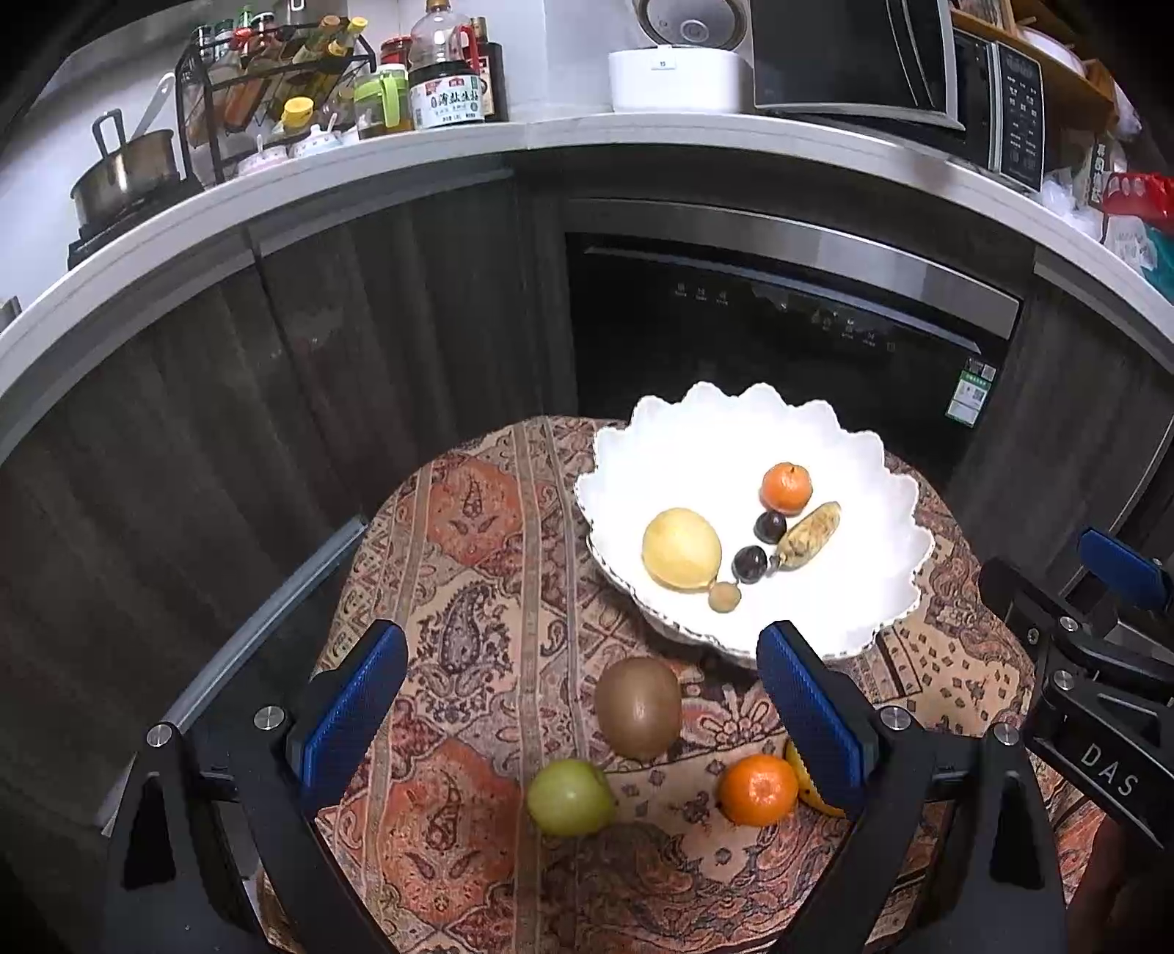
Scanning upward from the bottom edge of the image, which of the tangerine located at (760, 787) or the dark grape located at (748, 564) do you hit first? the tangerine
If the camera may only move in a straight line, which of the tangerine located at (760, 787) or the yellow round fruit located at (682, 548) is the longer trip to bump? the yellow round fruit
